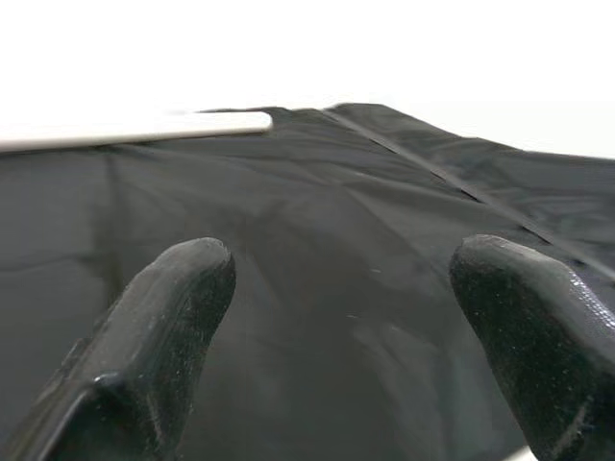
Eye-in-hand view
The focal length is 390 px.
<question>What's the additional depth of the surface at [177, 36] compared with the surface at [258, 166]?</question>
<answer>Roughly 7.4 centimeters</answer>
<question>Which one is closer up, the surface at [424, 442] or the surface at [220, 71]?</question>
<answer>The surface at [424, 442]</answer>
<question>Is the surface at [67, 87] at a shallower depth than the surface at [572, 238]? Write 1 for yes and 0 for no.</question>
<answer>0</answer>
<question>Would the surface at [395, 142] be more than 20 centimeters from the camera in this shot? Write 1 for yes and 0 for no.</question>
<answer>1</answer>
